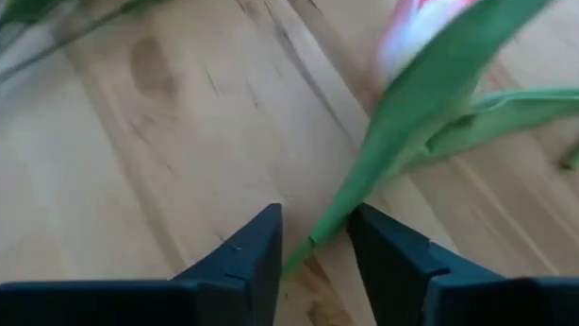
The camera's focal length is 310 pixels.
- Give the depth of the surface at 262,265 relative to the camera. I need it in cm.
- 6.7 centimetres
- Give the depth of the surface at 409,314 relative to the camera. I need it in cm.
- 6.6 centimetres
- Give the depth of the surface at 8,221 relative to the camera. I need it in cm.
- 12.5 centimetres
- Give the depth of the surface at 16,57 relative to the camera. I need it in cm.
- 13.9 centimetres
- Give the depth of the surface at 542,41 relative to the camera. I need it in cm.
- 11.0 centimetres
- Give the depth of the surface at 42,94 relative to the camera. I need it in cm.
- 13.3 centimetres
